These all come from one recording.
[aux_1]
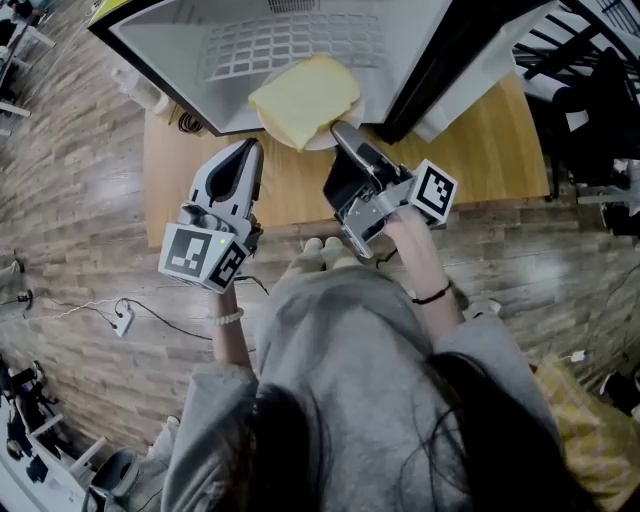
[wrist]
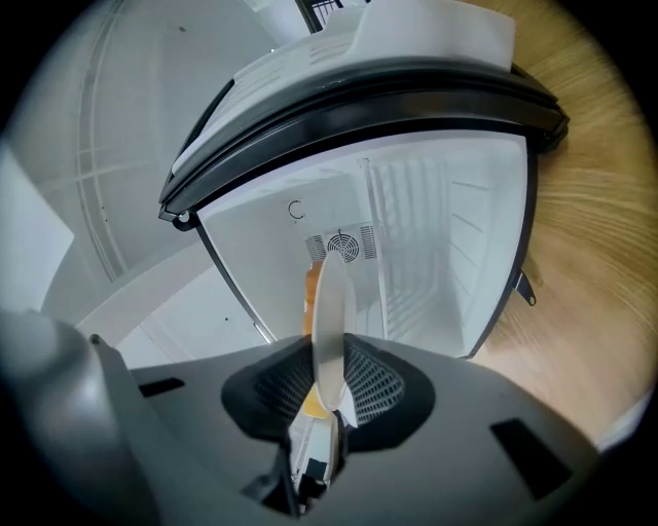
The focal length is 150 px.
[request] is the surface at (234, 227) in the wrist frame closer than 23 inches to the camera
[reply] Yes.
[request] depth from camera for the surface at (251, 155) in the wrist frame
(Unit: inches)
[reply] 3.9 inches.
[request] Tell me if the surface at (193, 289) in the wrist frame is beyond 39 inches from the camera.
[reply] Yes.
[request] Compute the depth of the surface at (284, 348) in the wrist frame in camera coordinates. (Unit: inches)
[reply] 3.3 inches.
